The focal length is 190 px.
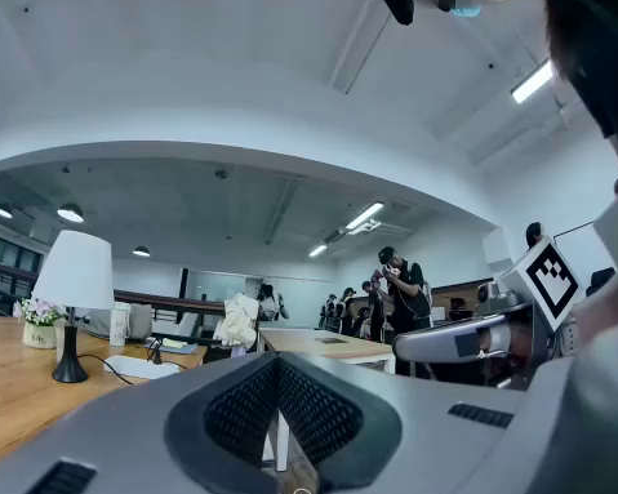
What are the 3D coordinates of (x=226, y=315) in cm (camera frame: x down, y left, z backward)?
(37.4, 44.3, -96.0)

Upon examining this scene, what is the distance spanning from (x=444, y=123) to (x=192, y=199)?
4650mm

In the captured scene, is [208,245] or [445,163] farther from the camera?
[208,245]

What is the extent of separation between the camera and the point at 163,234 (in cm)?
458.2

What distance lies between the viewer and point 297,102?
1.65m

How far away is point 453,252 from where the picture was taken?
11.011 feet

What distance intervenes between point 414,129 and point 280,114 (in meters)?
1.76

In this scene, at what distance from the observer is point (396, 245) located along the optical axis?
190.46 inches

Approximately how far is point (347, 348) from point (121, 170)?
14.542ft

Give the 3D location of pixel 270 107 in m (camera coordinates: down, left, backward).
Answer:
(-1.262, 0.313, -1.530)

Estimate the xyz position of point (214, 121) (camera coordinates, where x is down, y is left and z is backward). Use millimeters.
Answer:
(-1033, 731, -1319)

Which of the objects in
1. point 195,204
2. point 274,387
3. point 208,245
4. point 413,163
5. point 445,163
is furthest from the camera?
point 208,245

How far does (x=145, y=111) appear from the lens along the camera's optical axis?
1151 millimetres

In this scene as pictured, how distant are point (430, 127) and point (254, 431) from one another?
131.35 inches

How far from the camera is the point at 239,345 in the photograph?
0.95 metres

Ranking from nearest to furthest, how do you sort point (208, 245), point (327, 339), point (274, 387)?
1. point (274, 387)
2. point (327, 339)
3. point (208, 245)

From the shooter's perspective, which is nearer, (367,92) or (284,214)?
(367,92)

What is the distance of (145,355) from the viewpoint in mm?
528

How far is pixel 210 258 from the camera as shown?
16.265 ft

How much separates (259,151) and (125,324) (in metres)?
1.39

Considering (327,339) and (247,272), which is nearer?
(327,339)

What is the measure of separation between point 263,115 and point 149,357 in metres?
1.84

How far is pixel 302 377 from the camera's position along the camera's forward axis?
0.08 m
